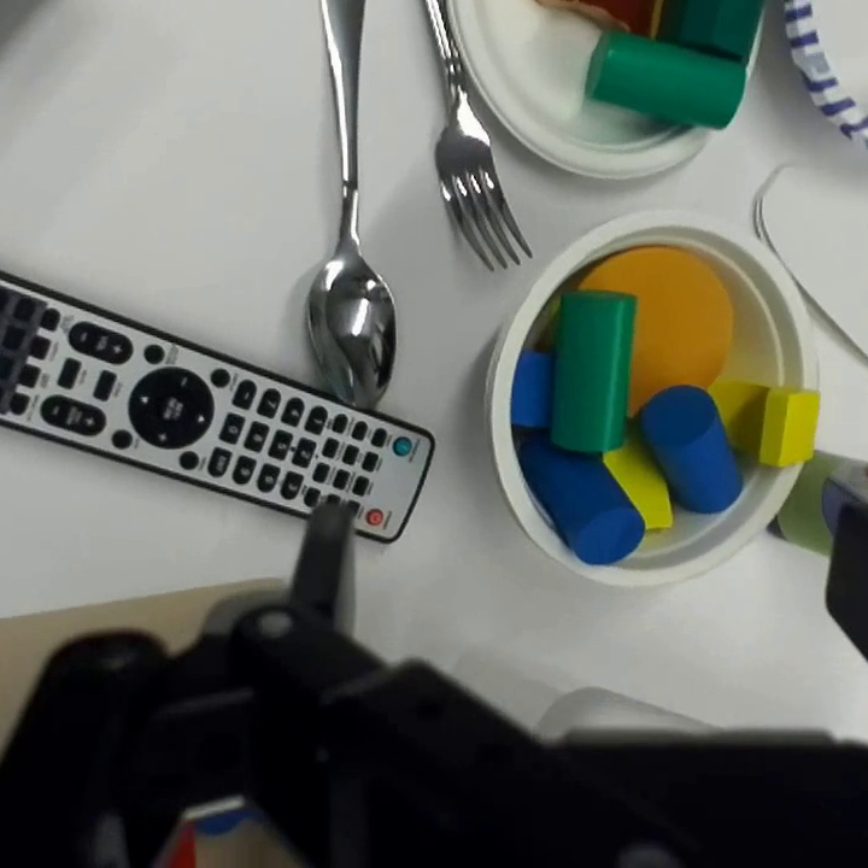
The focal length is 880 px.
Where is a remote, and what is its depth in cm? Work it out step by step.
Position in the image: (146, 392)
Opposite edges: (123, 461), (165, 333)
Span in the image = sqrt((165 - 123)**2 + (461 - 333)**2) = 135 px
Real span ~ 5.0 cm
Depth = focal length * real span / span in the image = 880 * 5.0 / 135 = 32.6 cm
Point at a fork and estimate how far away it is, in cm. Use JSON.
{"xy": [469, 156], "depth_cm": 36.7}
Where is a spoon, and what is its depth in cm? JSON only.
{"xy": [355, 315], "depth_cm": 34.3}
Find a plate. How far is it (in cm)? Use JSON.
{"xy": [531, 113], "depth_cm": 36.7}
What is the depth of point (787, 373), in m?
0.384
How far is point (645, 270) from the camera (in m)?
0.356
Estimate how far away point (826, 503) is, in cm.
41.8
